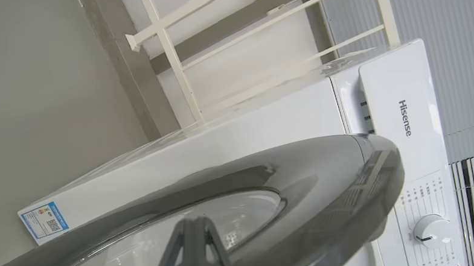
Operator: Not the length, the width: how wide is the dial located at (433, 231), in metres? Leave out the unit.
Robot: 0.057
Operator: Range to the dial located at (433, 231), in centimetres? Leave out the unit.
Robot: 42.4
